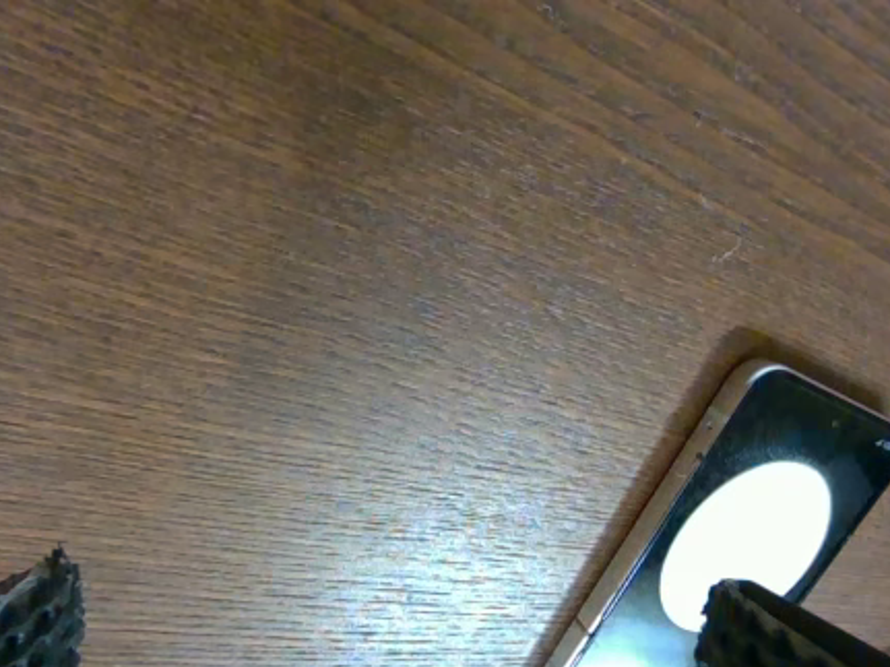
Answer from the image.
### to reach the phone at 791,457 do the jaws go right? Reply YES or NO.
YES.

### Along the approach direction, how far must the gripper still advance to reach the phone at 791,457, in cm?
About 8.0 cm.

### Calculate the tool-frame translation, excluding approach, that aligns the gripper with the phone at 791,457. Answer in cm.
10.3 cm right; 2.6 cm down.

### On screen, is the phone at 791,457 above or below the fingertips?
Above.

